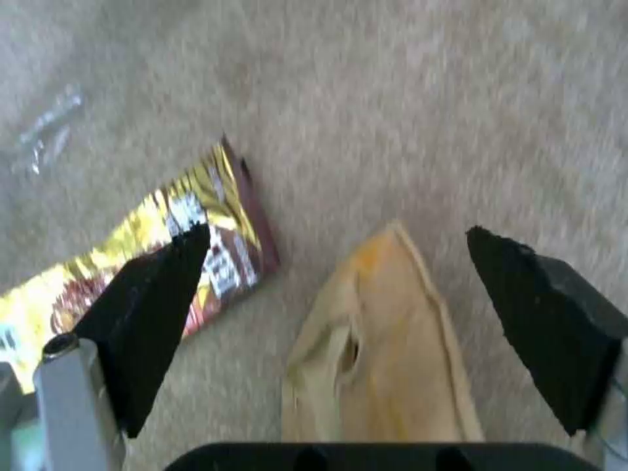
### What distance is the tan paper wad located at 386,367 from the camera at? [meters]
Maybe 0.169 meters.

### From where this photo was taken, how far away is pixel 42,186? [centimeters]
Maybe 25.8 centimeters.

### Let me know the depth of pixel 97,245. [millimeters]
About 232 millimeters.

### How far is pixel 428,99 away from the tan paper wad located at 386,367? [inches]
Just about 5.3 inches.

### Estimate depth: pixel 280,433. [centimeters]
Approximately 17.6 centimeters.

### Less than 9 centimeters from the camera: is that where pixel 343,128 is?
No

